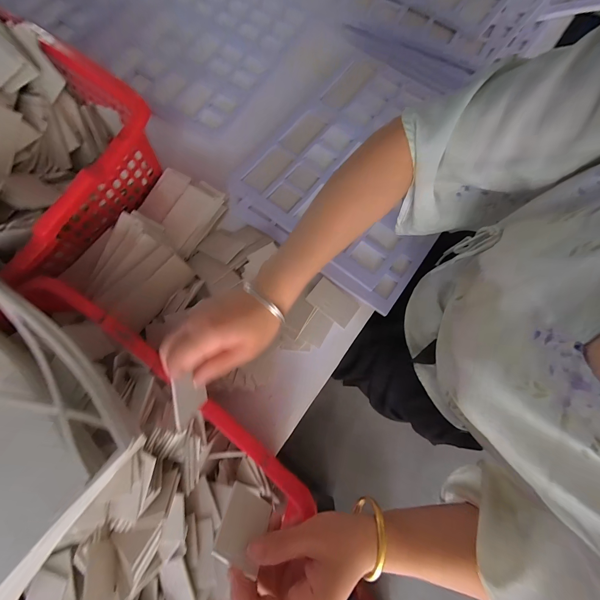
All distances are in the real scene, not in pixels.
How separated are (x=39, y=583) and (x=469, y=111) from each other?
2.018 feet

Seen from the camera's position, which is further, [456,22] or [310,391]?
[456,22]

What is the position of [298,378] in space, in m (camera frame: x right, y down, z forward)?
(-0.003, 0.137, 0.490)

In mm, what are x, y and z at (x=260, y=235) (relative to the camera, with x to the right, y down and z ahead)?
(-73, -120, 520)

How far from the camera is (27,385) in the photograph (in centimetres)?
29.7

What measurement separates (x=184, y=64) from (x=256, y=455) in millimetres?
796

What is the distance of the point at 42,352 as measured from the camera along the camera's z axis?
0.322 meters

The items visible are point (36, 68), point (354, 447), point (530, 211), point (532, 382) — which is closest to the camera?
point (532, 382)

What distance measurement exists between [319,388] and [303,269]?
28.2 centimetres

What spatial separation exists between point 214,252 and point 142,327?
17.9 centimetres

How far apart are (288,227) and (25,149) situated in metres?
0.435

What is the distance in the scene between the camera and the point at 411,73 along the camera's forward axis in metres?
0.611

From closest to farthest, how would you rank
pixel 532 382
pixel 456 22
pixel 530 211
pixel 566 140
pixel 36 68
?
pixel 566 140
pixel 532 382
pixel 530 211
pixel 36 68
pixel 456 22

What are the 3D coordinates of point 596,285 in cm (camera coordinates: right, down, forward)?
(20.2, -1.0, 19.0)

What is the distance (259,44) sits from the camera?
65.7 cm

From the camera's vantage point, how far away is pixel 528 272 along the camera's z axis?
9.13 inches

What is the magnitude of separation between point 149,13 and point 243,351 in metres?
0.866

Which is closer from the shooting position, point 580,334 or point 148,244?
point 580,334

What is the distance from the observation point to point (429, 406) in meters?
0.449

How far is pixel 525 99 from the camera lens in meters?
0.202

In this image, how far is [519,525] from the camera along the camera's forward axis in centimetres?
27.8

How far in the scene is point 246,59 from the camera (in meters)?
0.633

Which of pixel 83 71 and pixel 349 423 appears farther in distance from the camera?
pixel 349 423
